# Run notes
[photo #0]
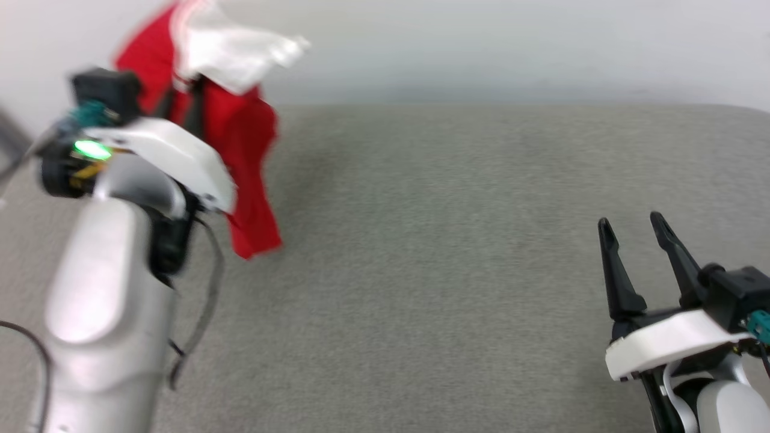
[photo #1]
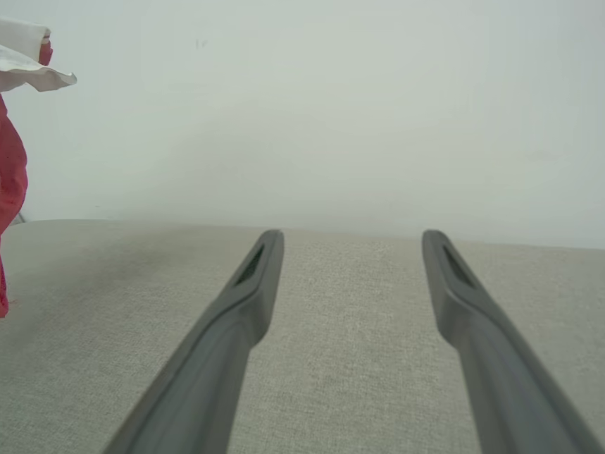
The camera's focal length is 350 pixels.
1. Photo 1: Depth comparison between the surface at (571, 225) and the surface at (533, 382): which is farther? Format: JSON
{"answer": "surface at (571, 225)"}
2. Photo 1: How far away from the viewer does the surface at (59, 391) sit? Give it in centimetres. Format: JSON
{"answer_cm": 29.9}
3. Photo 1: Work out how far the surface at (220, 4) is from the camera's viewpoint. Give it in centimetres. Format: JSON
{"answer_cm": 54.7}
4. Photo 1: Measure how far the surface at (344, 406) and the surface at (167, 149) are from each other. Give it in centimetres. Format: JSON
{"answer_cm": 61.6}
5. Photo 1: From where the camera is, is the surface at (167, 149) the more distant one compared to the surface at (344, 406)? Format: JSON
{"answer": true}
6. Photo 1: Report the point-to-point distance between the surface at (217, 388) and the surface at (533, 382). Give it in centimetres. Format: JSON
{"answer_cm": 5.9}
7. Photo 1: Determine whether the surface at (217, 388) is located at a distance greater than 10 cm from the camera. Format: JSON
{"answer": false}
